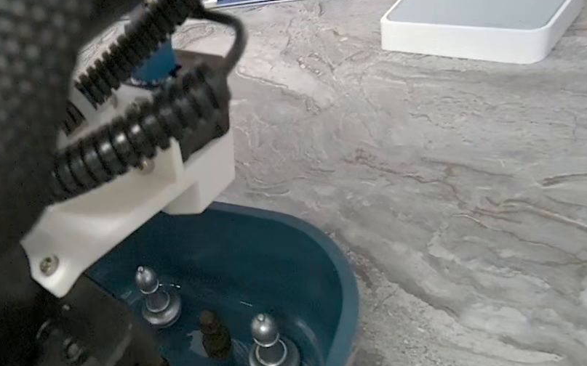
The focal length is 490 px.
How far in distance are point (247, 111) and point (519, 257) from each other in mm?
218

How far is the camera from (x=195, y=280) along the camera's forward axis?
29.6 centimetres

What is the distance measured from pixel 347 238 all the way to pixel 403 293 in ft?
0.15

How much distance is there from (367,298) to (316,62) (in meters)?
0.23

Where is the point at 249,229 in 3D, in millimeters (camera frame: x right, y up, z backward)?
(-23, -22, -257)

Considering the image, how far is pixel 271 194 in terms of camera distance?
1.174 feet

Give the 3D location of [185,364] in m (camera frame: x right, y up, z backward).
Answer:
(-0.058, -0.095, -0.267)

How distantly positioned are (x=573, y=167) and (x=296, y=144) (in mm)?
153

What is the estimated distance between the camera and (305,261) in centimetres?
24.7

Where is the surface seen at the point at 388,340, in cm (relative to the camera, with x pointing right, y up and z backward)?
(4.4, -7.4, -27.2)

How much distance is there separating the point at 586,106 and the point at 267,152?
182mm

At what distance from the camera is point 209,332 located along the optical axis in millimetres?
259

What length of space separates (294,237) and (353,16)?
30.7 centimetres

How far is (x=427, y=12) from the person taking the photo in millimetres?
437

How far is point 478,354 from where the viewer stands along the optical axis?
263 millimetres

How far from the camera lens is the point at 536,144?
0.35 m

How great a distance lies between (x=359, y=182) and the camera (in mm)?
353

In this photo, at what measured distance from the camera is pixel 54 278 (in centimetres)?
12.2
